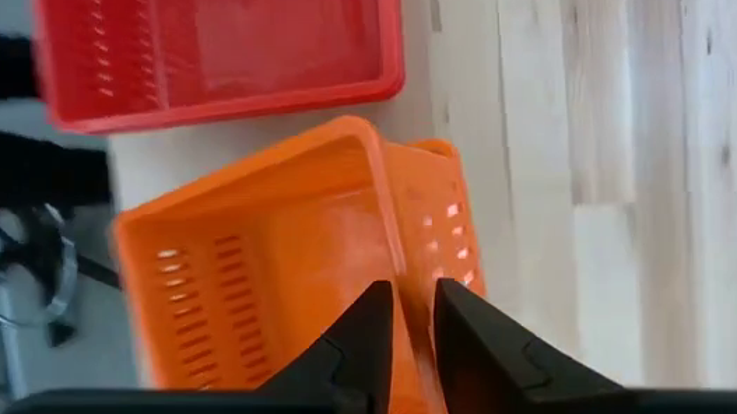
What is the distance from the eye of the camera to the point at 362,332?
0.075 metres

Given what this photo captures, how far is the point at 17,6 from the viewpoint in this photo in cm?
144.3

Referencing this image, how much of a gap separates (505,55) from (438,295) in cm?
30.1

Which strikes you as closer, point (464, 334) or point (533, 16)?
point (464, 334)

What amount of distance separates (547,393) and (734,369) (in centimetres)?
37.8

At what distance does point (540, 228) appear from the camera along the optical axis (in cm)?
35.2

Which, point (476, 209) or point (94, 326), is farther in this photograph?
point (94, 326)

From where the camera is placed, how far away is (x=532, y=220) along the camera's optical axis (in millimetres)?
353

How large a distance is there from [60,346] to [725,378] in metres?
1.738

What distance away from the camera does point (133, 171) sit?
278 millimetres

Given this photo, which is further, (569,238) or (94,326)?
(94,326)

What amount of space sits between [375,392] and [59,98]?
203mm

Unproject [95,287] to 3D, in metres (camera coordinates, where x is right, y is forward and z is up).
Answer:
(-0.880, 1.433, -0.260)

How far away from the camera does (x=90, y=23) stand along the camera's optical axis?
0.212m

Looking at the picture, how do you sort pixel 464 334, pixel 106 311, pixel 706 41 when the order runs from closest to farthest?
pixel 464 334
pixel 706 41
pixel 106 311

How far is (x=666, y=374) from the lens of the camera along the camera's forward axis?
33.7 centimetres

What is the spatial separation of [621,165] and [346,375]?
337 mm

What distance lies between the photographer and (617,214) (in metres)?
0.337

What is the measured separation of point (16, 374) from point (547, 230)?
1.930 m

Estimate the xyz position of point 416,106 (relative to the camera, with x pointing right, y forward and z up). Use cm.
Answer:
(3.9, 36.9, 8.1)

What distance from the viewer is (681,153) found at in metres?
0.323

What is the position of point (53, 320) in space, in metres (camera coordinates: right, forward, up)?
(-1.032, 1.448, -0.374)

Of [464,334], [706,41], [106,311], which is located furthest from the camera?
[106,311]
